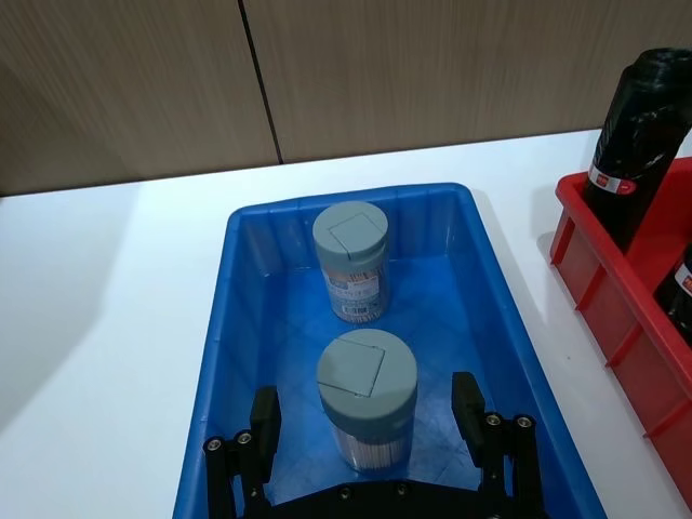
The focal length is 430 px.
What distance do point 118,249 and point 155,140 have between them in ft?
0.387

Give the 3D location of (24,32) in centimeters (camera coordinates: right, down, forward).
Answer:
(-27.1, -18.6, 35.5)

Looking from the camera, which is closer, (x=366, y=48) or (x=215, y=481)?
(x=215, y=481)

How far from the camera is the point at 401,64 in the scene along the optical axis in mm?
401

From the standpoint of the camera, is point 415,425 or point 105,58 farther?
point 105,58

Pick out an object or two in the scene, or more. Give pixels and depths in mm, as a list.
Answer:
- blue box [508,325]: 226 mm

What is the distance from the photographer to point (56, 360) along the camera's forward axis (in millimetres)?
316

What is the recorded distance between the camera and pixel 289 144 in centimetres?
44.9

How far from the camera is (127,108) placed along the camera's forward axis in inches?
16.01

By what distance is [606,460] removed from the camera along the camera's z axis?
0.241 metres

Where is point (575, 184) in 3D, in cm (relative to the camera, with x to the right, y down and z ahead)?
(15.9, -4.9, 29.5)

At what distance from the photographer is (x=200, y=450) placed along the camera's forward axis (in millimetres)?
186

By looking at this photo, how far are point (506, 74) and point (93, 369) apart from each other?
17.47 inches

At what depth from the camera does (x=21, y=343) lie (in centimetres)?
33.0

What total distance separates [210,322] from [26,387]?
0.176 meters

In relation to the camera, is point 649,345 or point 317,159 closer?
point 649,345

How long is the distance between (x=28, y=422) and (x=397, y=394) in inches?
10.24

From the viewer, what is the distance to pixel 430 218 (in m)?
0.321
